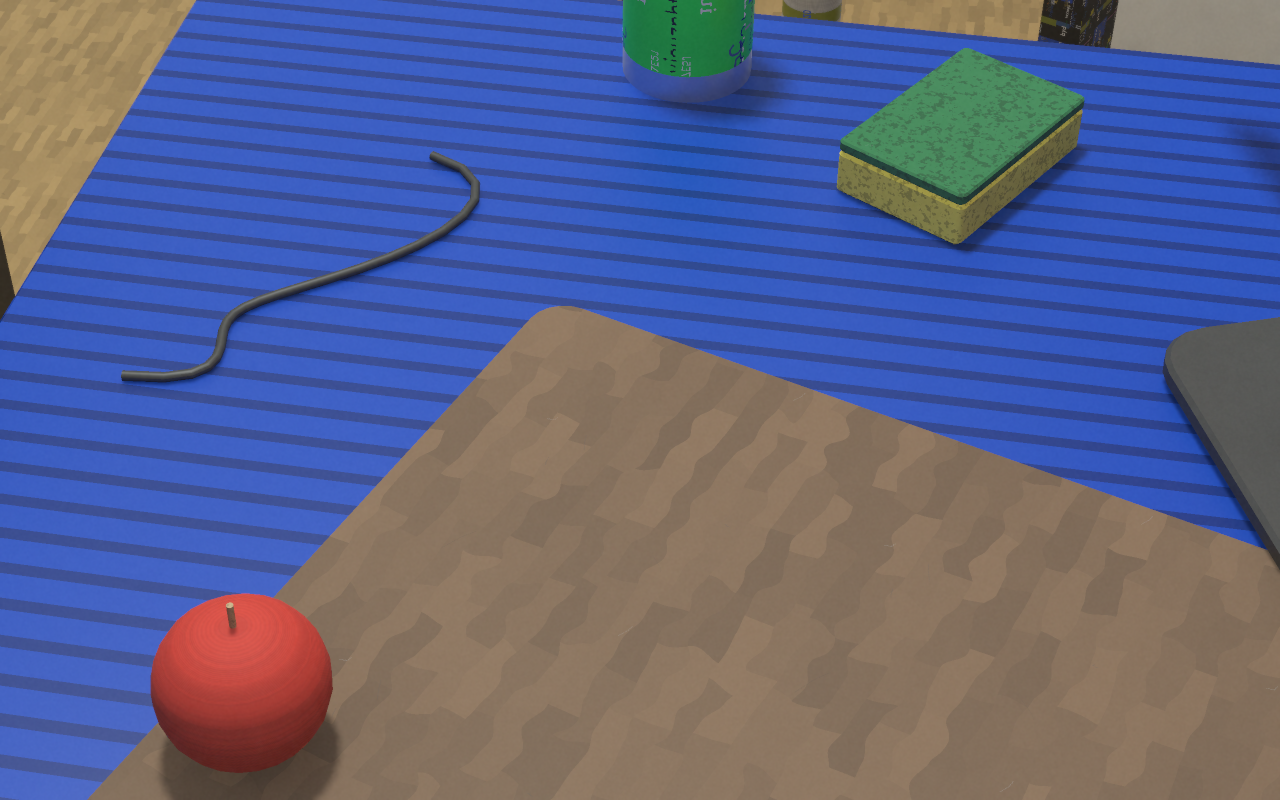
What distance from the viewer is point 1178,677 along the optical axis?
81.0cm

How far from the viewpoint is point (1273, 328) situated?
3.108ft

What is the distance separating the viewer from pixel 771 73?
1.117 metres

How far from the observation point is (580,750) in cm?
78.1

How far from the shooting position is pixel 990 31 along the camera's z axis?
108.24 inches

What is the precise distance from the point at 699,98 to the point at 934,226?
15.2 cm

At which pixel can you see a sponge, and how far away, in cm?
(959, 144), 102.0 cm

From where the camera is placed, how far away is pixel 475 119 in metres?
1.083

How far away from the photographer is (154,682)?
0.750 metres

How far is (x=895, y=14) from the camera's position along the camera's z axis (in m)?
2.777

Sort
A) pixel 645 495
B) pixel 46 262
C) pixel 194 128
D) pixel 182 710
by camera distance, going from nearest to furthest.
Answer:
1. pixel 182 710
2. pixel 645 495
3. pixel 46 262
4. pixel 194 128

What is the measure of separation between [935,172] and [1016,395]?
0.127 m

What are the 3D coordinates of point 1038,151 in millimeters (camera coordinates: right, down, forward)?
(187, -117, 1033)

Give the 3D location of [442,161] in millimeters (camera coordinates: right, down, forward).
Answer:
(-94, -114, 1050)

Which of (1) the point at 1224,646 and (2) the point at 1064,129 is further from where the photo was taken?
(2) the point at 1064,129

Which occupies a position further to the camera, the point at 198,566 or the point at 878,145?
the point at 878,145

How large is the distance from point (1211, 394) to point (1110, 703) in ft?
0.569

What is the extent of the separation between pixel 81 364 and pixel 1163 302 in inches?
18.66
